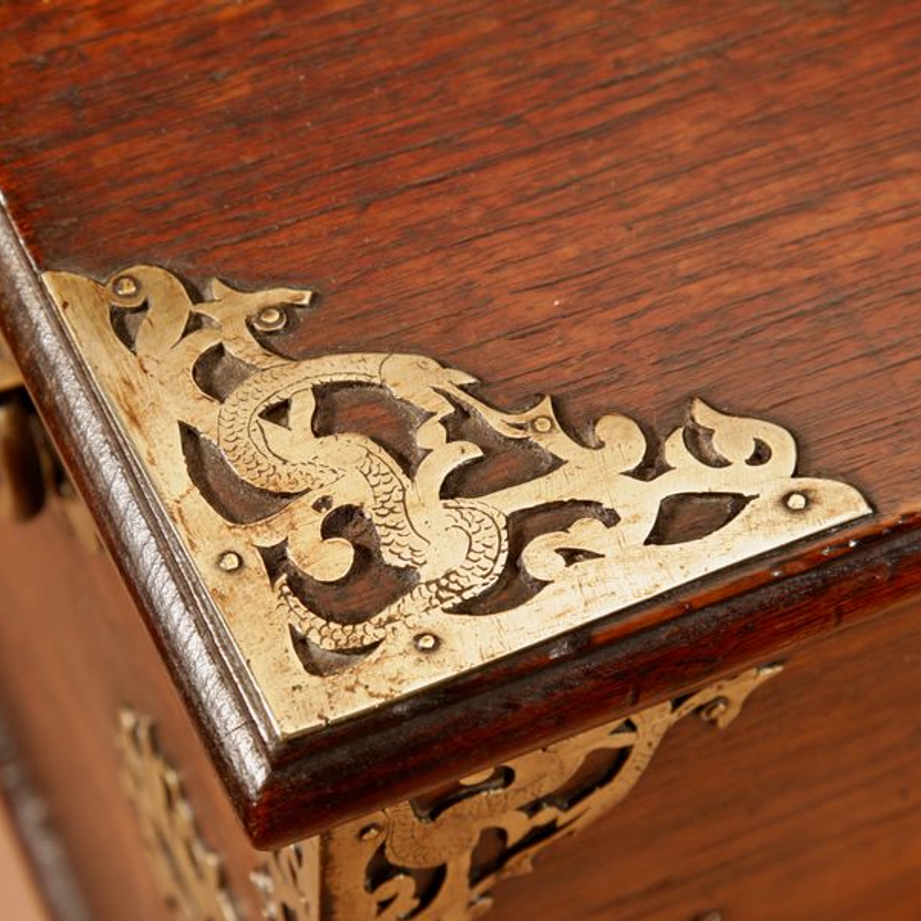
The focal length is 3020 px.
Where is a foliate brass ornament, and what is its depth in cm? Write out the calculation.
Position in the image: (406, 498)
Edges: (112, 412), (866, 511)
Size in pixels = sqrt((866 - 112)^2 + (511 - 412)^2) = 760 px
Real size ≈ 7.8 cm
Distance = focal length * real size / size in pixels = 3020 * 7.8 / 760 = 31.0 cm
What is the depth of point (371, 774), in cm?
29.7
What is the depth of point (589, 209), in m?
0.33
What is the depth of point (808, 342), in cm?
32.2
